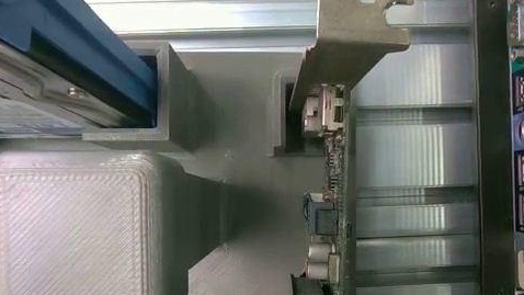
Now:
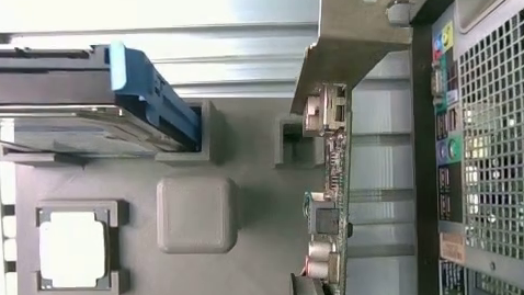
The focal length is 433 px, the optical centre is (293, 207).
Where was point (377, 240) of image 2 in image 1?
[419, 260]
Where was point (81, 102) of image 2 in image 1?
out of view
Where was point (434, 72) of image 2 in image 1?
[514, 11]
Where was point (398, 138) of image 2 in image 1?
[452, 113]
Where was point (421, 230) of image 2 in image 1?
[489, 247]
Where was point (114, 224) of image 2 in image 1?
hidden
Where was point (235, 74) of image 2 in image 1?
[215, 19]
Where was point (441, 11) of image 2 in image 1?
out of view
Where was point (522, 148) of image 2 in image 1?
out of view
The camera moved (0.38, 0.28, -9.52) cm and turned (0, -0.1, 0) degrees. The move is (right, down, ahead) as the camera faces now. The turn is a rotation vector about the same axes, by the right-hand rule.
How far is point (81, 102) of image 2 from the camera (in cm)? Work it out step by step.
Same point in image 1: out of view, so can't triangulate
Estimated depth ≈ 14.8 cm
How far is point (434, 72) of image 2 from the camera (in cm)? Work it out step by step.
Same point in image 1: (514, 11)
Lens distortion: small
Corrected for the turn = (514, 11) rotated by (0, 0.1, 0) degrees = (515, 11)
Disparity in x = 515 - 434 = 81 px
Pixels from centre = 515 - 293 = 222 px
Depth = (focal length * move right - pixels from centre * move ahead) / disparity = (433 * 0.38 - 222 * (-9.52)) / 81 = (164.54 - (-2113.44)) / 81 = 2277.98 / 81 = 28.1 cm
